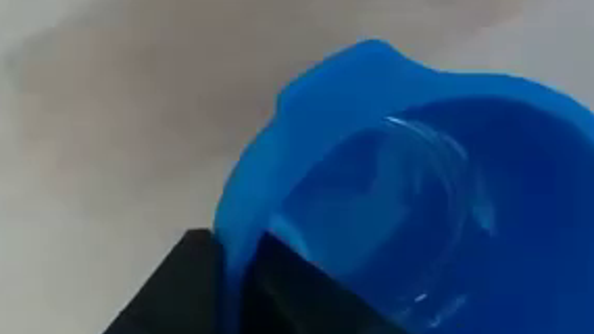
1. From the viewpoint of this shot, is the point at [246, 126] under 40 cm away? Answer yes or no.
yes
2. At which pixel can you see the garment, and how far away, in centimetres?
This photo doesn't show any garment.
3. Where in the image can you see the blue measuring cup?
[459, 241]
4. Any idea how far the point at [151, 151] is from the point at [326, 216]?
4.2 cm
